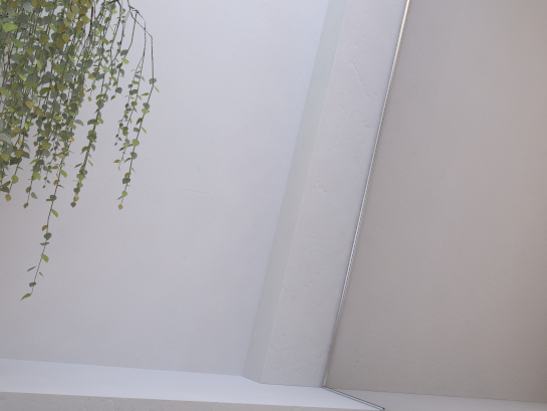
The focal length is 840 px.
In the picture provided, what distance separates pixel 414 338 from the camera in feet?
11.0

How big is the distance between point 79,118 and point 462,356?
173 centimetres

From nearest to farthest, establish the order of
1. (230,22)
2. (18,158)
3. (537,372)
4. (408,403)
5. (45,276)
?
(537,372), (18,158), (408,403), (45,276), (230,22)

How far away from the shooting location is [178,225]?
3808 millimetres

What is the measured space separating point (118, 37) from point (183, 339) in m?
1.24

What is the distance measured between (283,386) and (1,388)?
1.19 meters

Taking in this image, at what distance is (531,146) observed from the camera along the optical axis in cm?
297

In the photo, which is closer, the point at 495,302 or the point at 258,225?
the point at 495,302

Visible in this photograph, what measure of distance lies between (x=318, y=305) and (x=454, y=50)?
1.26 meters

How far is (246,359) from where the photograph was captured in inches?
155

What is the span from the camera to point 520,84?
311cm

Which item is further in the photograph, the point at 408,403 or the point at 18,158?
the point at 408,403

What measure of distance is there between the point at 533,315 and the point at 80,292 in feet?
5.85

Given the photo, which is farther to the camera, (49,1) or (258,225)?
(258,225)

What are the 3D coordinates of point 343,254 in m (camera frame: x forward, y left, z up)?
(3.92, -0.31, -0.22)

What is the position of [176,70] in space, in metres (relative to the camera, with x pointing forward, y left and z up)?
(3.78, 0.38, 0.55)

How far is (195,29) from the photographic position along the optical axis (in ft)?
12.5

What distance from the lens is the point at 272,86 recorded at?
3.96m

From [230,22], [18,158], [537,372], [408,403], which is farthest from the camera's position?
[230,22]

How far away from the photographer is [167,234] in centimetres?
379

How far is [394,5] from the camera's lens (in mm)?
3984

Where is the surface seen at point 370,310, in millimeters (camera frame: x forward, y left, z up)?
(3684, -411, -448)

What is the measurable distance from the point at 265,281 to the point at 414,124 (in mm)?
949
